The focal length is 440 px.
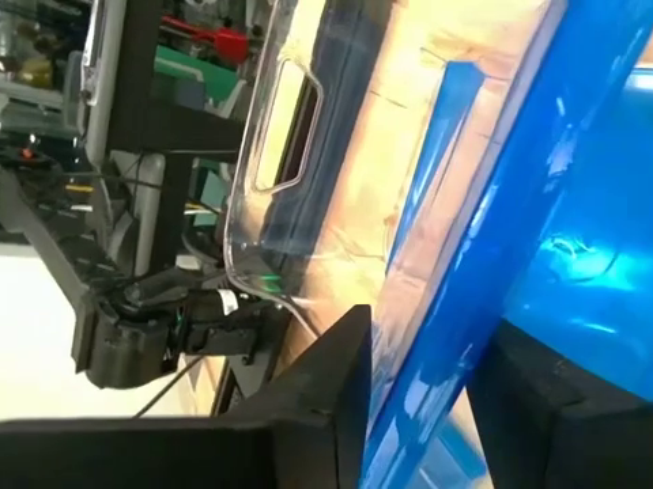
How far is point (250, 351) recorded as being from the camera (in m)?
0.428

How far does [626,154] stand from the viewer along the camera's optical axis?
0.542 feet

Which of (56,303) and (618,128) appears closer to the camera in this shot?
(618,128)

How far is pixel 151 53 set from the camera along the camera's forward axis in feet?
2.254

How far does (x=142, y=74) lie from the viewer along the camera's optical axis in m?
0.688

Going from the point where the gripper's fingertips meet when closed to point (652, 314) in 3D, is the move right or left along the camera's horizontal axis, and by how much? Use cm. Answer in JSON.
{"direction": "right", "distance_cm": 10.1}

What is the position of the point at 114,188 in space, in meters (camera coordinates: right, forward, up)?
(-0.397, 0.878, 0.107)

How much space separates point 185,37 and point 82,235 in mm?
3106

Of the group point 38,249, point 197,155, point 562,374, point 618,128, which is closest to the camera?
point 562,374

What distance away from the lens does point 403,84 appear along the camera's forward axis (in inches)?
11.87

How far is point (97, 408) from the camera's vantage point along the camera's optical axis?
3.187m

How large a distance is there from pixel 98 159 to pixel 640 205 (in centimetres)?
72.5

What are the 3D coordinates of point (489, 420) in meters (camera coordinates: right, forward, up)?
(0.031, 0.080, -0.033)

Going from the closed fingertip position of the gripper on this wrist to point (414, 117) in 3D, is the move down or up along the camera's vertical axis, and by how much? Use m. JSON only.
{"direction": "up", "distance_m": 0.104}

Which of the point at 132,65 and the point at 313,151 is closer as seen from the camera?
the point at 313,151

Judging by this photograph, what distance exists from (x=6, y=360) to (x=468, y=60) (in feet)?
11.822

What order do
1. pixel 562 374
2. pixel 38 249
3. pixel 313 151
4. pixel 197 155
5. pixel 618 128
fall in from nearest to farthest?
pixel 562 374
pixel 618 128
pixel 313 151
pixel 38 249
pixel 197 155

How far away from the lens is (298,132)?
0.404m

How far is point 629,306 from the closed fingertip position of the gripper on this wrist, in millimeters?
111

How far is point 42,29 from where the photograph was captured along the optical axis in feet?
10.286

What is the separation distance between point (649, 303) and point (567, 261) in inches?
1.47

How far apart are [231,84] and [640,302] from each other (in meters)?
3.385

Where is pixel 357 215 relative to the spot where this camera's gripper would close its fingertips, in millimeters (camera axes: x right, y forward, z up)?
(2, 231, 42)

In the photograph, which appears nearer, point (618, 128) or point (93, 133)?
point (618, 128)

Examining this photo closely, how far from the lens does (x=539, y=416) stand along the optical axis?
2.37 inches

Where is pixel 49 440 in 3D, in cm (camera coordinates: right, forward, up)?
(-2.2, 3.7, -1.5)

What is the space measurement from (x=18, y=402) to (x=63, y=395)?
23.4cm
